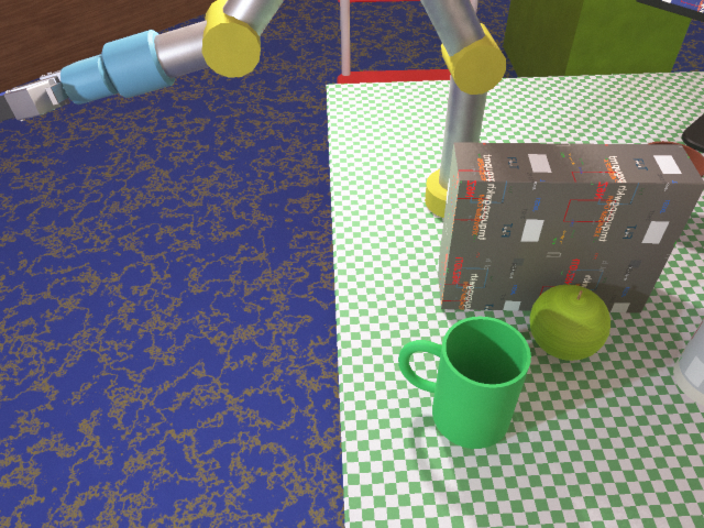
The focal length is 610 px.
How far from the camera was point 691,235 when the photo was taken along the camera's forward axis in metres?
0.727

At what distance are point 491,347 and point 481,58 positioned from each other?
28.6 cm

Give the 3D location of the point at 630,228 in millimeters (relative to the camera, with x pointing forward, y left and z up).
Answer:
(559, -257, 33)

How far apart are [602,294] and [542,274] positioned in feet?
0.237

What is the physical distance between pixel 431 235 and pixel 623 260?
0.222m

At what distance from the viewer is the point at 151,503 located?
1433mm

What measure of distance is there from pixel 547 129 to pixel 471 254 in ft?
1.297

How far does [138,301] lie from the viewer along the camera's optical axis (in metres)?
1.879

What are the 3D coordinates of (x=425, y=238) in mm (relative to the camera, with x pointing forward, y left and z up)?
(729, -88, 31)

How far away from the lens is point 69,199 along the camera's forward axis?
2.237 meters

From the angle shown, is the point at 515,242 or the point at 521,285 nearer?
the point at 515,242

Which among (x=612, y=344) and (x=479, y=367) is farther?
(x=612, y=344)

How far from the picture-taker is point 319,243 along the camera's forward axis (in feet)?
6.747

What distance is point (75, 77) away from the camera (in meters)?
0.567

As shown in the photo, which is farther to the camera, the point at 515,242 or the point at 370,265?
the point at 370,265

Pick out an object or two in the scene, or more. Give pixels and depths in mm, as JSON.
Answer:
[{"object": "box", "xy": [561, 221], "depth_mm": 556}, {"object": "mug", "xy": [480, 361], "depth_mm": 556}]

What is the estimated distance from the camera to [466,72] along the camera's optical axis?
612mm

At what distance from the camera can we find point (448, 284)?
62.1cm
